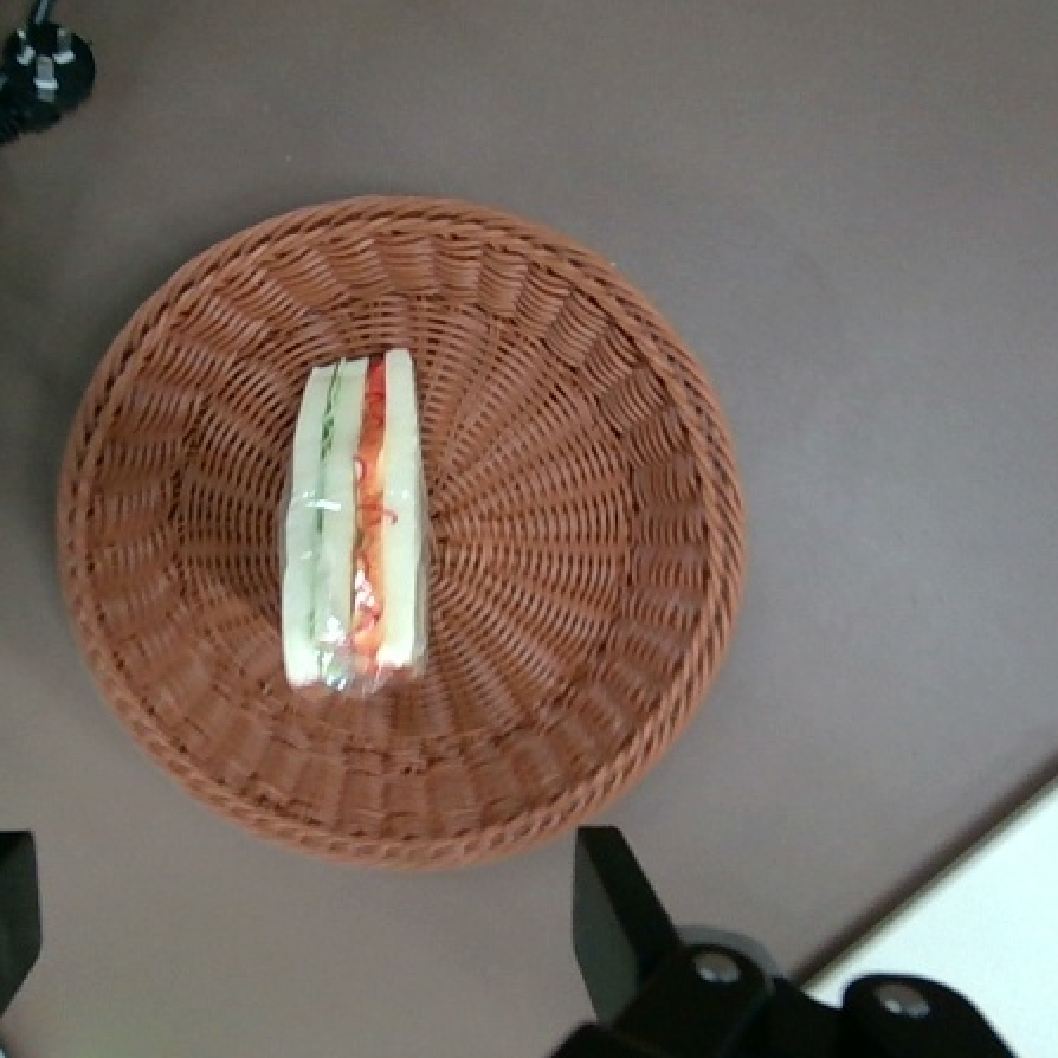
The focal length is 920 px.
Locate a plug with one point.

(39, 60)

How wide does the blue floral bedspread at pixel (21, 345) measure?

There isn't a blue floral bedspread in this view.

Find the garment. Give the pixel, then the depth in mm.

I'd need a view that shows the garment, and this one doesn't.

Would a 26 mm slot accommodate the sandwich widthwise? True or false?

False.

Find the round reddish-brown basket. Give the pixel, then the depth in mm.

(604, 484), 422 mm

